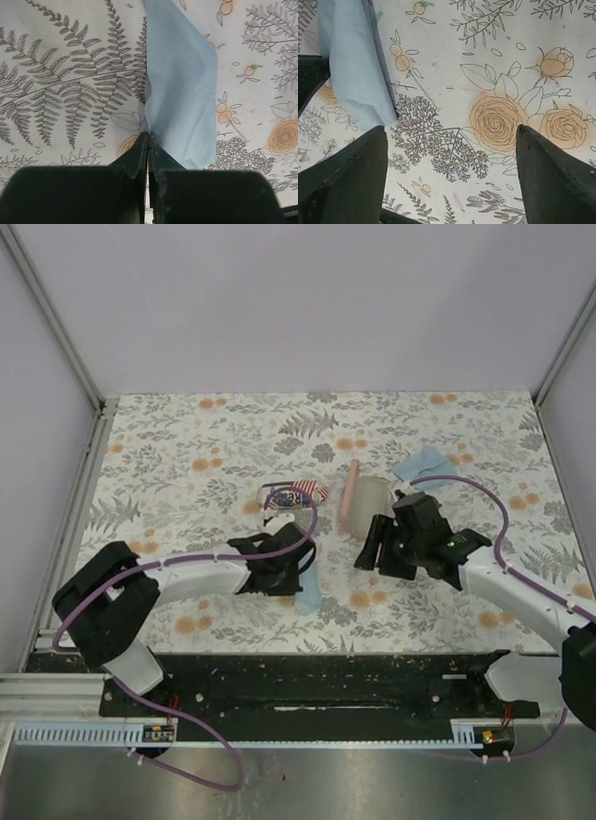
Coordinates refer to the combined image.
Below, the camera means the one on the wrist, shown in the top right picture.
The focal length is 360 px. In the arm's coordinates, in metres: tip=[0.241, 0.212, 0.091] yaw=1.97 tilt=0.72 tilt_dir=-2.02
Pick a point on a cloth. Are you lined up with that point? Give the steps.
Cloth: at (349, 39)
Where the gripper would land, going straight down: (518, 80)
Offset right in the image: about -0.123 m
Offset up in the image: about 0.015 m
Image right, in the arm's axes = (cos(yaw), sin(yaw)) = (cos(1.97), sin(1.97)) = (-0.389, 0.921)
Image up, in the arm's axes = (-sin(yaw), cos(yaw)) = (-0.921, -0.389)
Move = offset right * image right + offset up * image up = -0.123 * (-0.389, 0.921) + 0.015 * (-0.921, -0.389) = (0.034, -0.119) m
Target = tip + move = (0.241, 0.212) + (0.034, -0.119) = (0.275, 0.093) m
Length of the move = sqrt(0.034^2 + (-0.119)^2) = 0.124 m
Lined up (within 0.02 m)? 0.124 >= 0.02, so no
